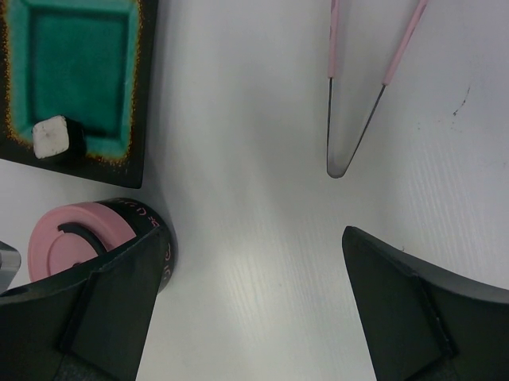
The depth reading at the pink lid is 28.0 cm.
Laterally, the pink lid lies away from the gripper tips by 18.1 cm to the left.
